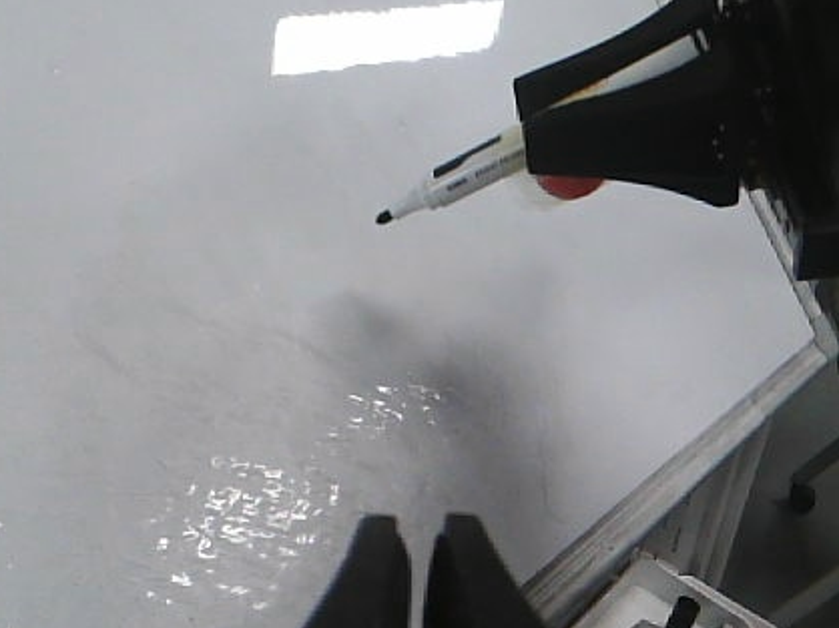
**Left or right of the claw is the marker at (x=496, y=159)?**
I'm going with right.

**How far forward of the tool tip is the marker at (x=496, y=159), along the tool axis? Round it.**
24 centimeters along the approach axis.

